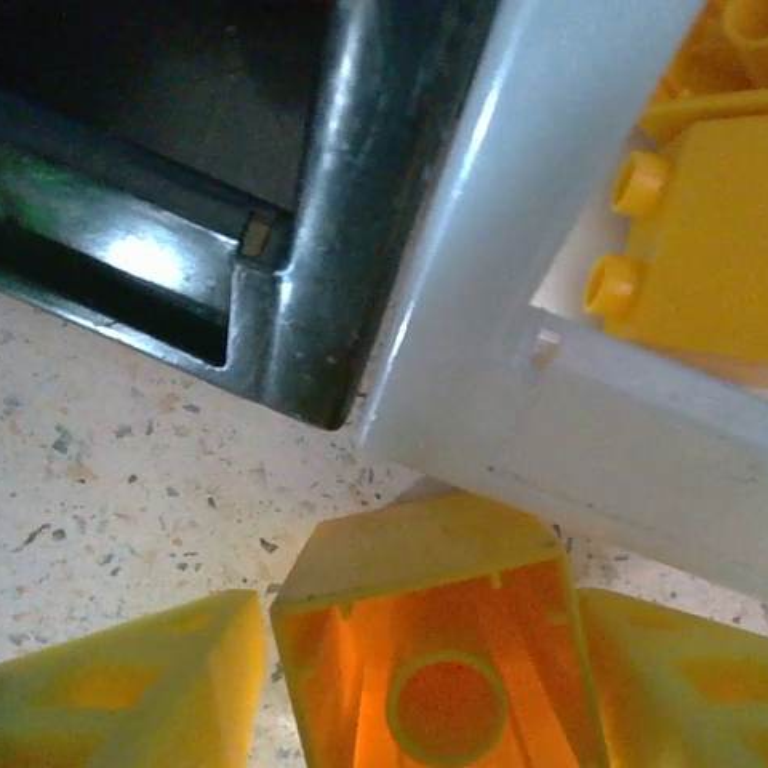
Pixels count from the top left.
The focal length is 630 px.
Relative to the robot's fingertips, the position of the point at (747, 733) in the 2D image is lower.
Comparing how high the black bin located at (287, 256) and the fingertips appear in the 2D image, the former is higher.
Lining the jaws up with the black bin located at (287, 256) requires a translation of 1.2 centimeters left and 5.8 centimeters up.
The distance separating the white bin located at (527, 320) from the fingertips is 5.7 centimeters.
